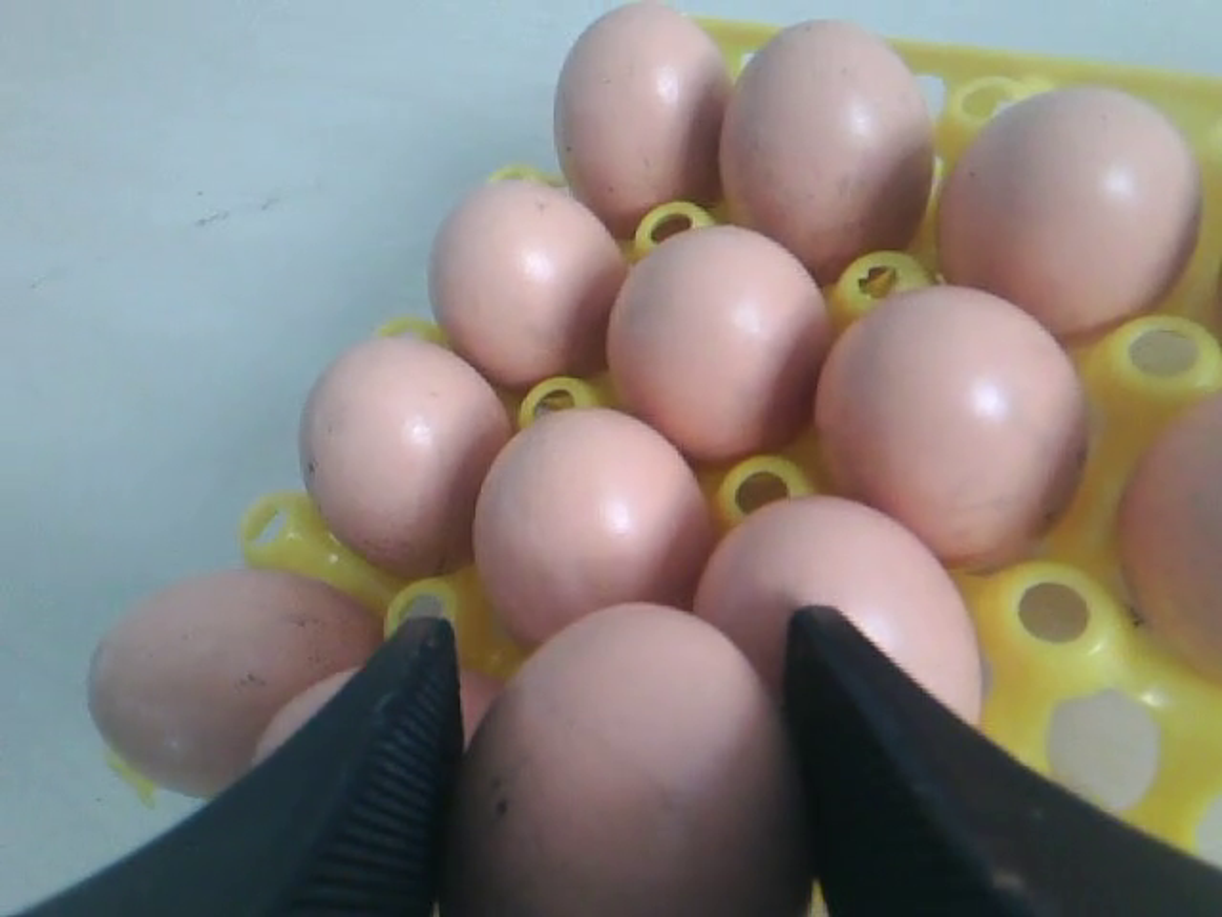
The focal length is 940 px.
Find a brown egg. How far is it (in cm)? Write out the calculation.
Pixel: (829, 125)
Opposite edges: (739, 80), (922, 212)
Size in the image = √((922 − 739)² + (212 − 80)²) = 226 px
Real size ≈ 4.2 cm
Depth = focal length × real size ÷ size in the image = 940 × 4.2 ÷ 226 = 17.5 cm
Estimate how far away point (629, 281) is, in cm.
16.8
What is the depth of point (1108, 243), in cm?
14.6
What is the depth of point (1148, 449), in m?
0.132
